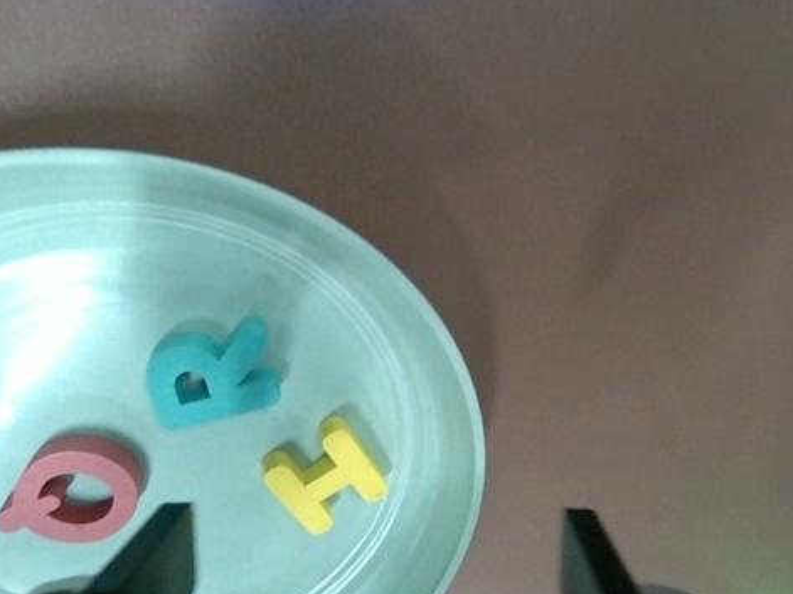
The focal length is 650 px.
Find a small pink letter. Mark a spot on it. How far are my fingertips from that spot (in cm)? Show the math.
Where the fingertips would meet: pixel (380, 544), depth ≈ 16.4 cm
Small pink letter: pixel (39, 509), depth ≈ 18.1 cm
Forward = object depth − fingertip depth = 18.1 − 16.4 = 1.7 cm
Right of the fingertips ≈ -9.6 cm
Down from the fingertips ≈ -0.3 cm
Total distance = √(forward² + right² + down²) = √(1.7² + (-9.6)² + (-0.3)²) = 9.8 cm
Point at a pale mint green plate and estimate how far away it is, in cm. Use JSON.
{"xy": [36, 270], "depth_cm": 16.2}
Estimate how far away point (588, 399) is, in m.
0.227
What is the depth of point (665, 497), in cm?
25.6
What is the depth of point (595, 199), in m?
0.197
